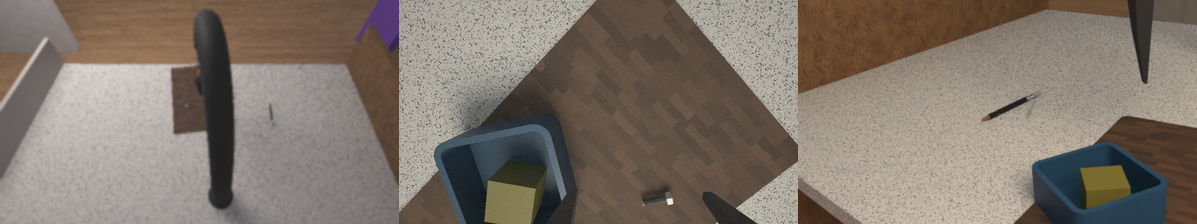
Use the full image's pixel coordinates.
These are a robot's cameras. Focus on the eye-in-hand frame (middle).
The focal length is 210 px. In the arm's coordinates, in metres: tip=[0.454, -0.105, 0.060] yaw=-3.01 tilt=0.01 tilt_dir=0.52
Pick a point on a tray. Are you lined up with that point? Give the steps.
Tray: pixel (489, 155)
Going straight down, the gripper lands at: (620, 130)
Gap right in the image ≈ -0.136 m
Gap up in the image ≈ -0.032 m
Image right, in the arm's axes = (cos(yaw), sin(yaw)) = (cos(-3.01), sin(-3.01)) = (-0.991, -0.131)
Image up, in the arm's axes = (-sin(yaw), cos(yaw)) = (0.131, -0.991)
Move = gap right × image right + gap up × image up = -0.136 × (-0.991, -0.131) + (-0.032) × (0.131, -0.991) = (0.131, 0.050) m
Goal = tip + move = (0.454, -0.105) + (0.131, 0.050) = (0.585, -0.055) m
Length of the move = √(0.131² + 0.050²) = 0.140 m
Lined up (within 0.02 m)? 0.140 ≥ 0.02, so no
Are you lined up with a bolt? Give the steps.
Bolt: pixel (659, 199)
Going straight down, the gripper lands at: (620, 130)
Gap right in the image ≈ 0.045 m
Gap up in the image ≈ -0.074 m
Image right, in the arm's axes = (cos(yaw), sin(yaw)) = (cos(-3.01), sin(-3.01)) = (-0.991, -0.131)
Image up, in the arm's axes = (-sin(yaw), cos(yaw)) = (0.131, -0.991)
Move = gap right × image right + gap up × image up = 0.045 × (-0.991, -0.131) + (-0.074) × (0.131, -0.991) = (-0.054, 0.067) m
Goal = tip + move = (0.454, -0.105) + (-0.054, 0.067) = (0.400, -0.038) m
Length of the move = √((-0.054)² + 0.067²) = 0.086 m
Lined up (within 0.02 m)? 0.086 ≥ 0.02, so no
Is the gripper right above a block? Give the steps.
Block: pixel (515, 193)
Going straight down, the gripper lands at: (620, 130)
Gap right in the image ≈ -0.094 m
Gap up in the image ≈ -0.048 m
Image right, in the arm's axes = (cos(yaw), sin(yaw)) = (cos(-3.01), sin(-3.01)) = (-0.991, -0.131)
Image up, in the arm's axes = (-sin(yaw), cos(yaw)) = (0.131, -0.991)
Move = gap right × image right + gap up × image up = -0.094 × (-0.991, -0.131) + (-0.048) × (0.131, -0.991) = (0.087, 0.060) m
Goal = tip + move = (0.454, -0.105) + (0.087, 0.060) = (0.541, -0.045) m
Length of the move = √(0.087² + 0.060²) = 0.106 m
Lined up (within 0.02 m)? 0.106 ≥ 0.02, so no
